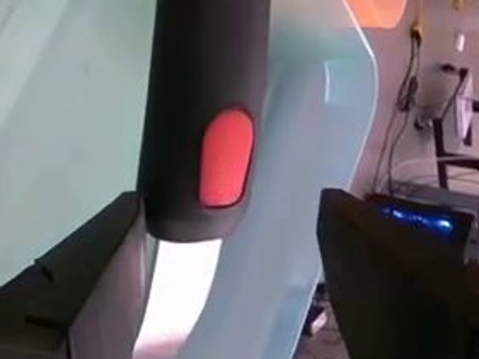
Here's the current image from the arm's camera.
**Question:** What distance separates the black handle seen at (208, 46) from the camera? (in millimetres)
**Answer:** I'd estimate 98 mm.

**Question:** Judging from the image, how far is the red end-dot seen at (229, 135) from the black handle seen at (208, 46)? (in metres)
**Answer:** Around 0.017 m, point to point.

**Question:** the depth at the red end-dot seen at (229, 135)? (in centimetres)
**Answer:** Around 10.2 cm.

